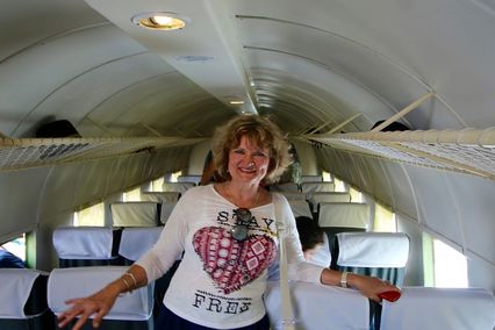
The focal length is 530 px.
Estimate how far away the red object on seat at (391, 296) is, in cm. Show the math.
Edges: (378, 295), (400, 296)
Physical size ~ 10.2 cm
Apparent size = sqrt((400 - 378)**2 + (296 - 295)**2) = 22 px
Depth = focal length * physical size / apparent size = 530 * 10.2 / 22 = 245.7 cm
